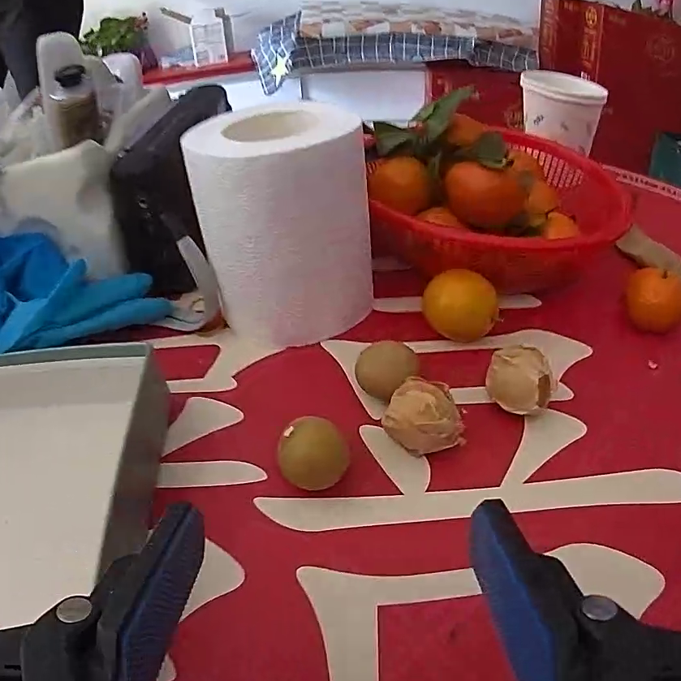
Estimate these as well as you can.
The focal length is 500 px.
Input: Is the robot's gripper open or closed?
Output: The gripper is open, with a wide gap between its two fingers.
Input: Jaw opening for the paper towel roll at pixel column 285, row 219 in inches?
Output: 2.9 inches.
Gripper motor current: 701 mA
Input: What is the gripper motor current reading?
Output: 701 mA
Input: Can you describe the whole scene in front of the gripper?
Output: A cluttered table has a red covering with large pale characters on it. A roll of white paper stands near a red basket of orange citrus fruit, with more fruit and some round brownish objects lying in front. A shallow tray, blue gloves and a dark bag are on the left.
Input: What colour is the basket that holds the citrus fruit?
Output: Red
